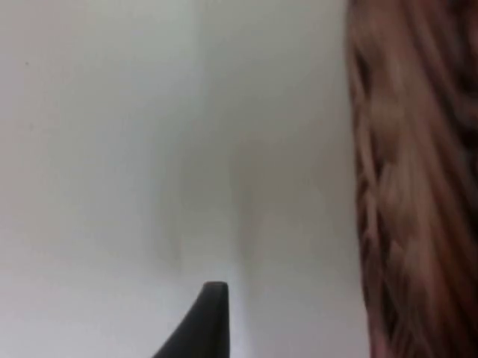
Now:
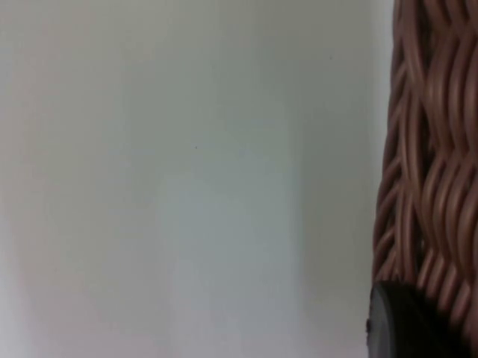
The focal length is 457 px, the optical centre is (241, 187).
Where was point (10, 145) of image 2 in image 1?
out of view
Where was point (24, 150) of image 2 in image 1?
out of view
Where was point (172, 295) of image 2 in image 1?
out of view
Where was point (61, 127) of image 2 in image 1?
out of view
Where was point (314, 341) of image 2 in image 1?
out of view
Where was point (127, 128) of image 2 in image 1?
out of view
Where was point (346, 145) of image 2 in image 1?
out of view
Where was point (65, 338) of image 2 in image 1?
out of view
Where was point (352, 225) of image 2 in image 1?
out of view
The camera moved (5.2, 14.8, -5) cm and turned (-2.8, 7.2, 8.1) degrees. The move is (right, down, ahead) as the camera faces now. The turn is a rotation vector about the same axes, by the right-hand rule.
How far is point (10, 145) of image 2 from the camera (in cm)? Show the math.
In image 1: out of view, so can't triangulate
Depth ≈ 20.3 cm
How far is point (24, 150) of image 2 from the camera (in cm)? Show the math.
In image 1: out of view, so can't triangulate
Depth ≈ 20.6 cm
